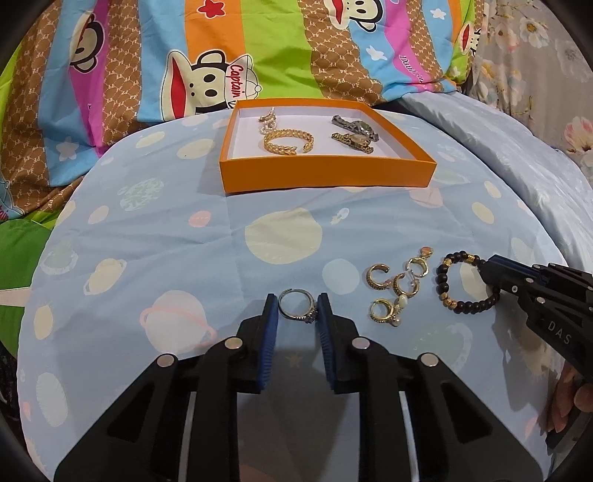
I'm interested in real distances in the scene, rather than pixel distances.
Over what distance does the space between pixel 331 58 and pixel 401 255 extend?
0.515 meters

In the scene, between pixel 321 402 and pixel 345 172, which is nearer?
pixel 321 402

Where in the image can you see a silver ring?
(297, 307)

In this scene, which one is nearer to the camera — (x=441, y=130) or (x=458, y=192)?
(x=458, y=192)

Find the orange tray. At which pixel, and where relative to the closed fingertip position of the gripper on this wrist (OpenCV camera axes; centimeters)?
(326,172), offset (2.6, -9.2, 5.7)

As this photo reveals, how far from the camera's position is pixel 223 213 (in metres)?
0.176

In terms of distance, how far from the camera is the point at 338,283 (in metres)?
0.139

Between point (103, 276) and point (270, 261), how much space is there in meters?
0.136

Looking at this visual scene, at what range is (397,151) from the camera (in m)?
0.259

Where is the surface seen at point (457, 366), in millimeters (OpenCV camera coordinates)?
(99, 78, 98)

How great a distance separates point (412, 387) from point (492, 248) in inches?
7.35

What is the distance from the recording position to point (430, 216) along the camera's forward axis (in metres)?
0.184

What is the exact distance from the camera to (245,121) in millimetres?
304

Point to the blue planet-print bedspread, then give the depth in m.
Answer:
(222, 241), 0.157 m

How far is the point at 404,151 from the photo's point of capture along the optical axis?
245 millimetres

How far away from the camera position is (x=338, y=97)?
45.2 cm

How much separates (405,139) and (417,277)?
186 mm

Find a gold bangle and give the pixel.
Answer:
(289,142)

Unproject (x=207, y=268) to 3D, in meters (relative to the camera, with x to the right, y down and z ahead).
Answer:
(-0.059, 0.019, 0.142)

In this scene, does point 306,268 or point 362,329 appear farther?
point 306,268

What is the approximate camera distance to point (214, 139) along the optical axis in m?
0.266
